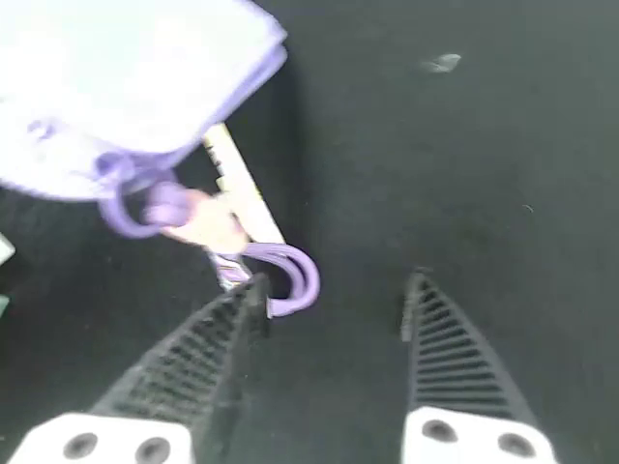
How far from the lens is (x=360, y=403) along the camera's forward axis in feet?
0.751

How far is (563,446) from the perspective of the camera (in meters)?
0.243

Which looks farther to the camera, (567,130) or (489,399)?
(567,130)

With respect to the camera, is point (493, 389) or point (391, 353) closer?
point (493, 389)

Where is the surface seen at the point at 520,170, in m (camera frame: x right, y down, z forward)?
(0.140, -0.037, 0.284)

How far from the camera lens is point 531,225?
0.276m

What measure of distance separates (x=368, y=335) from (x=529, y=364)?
0.318 feet

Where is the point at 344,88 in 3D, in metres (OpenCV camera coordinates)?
(0.026, -0.088, 0.276)

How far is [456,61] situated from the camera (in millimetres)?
297

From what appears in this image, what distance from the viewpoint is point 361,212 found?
25.6 cm

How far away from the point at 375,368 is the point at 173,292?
0.372ft

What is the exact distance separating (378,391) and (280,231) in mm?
100

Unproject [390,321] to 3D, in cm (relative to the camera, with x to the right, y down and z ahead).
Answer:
(4.8, 5.2, 24.2)

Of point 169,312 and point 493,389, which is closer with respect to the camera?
point 493,389

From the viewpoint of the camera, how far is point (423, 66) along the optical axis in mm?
291

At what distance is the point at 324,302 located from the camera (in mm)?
238

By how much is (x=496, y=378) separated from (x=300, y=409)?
0.151 m

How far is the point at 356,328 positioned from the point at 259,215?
0.265 feet

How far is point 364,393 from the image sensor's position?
9.07 inches

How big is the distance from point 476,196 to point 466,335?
190 millimetres

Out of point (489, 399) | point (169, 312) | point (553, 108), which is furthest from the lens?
point (553, 108)

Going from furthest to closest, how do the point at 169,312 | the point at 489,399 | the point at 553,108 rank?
the point at 553,108
the point at 169,312
the point at 489,399

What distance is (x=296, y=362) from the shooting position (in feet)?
0.746
